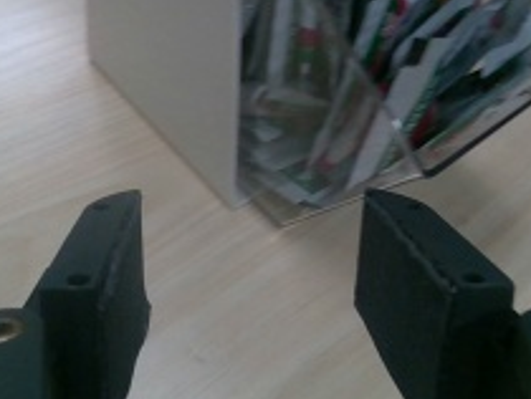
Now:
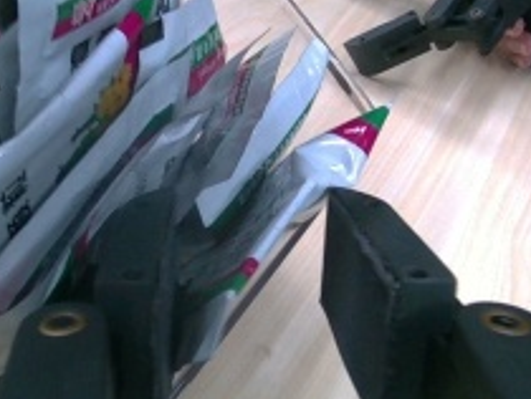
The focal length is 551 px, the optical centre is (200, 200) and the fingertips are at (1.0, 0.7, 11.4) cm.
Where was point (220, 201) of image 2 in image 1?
[499, 60]
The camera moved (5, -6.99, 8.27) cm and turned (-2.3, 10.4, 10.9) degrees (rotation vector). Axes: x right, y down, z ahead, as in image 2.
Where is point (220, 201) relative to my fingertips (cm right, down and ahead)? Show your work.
Same point in image 1: (499, 60)
Lens distortion: small
With the camera's turn undone = (499, 60) rotated by (2.3, -10.4, -10.9) degrees = (352, 5)
Parallax in y = 5 - 201 = -196 px
Pixels from centre = 5 - 200 = -195 px
Depth = (focal length * move down - pixels from centre * move ahead) / parallax = (551 * (-6.99) - (-195) * 8.27) / (-196) = (-3851.49 - (-1612.65)) / (-196) = -2238.84 / (-196) = 11.4 cm
Right of the camera = (x - centre x) * depth / focal length = (220 - 200) * 11.4 / 551 = 0.4 cm
Down from the camera = (y - centre y) * depth / focal length = (201 - 200) * 11.4 / 551 = 0.0 cm
Offset = (right, down, depth) - fingertips = (0.4, 0.0, 11.4) - (1.0, 0.7, 11.4) = (-0.6, -0.7, 0.0) cm
Between the fingers? yes
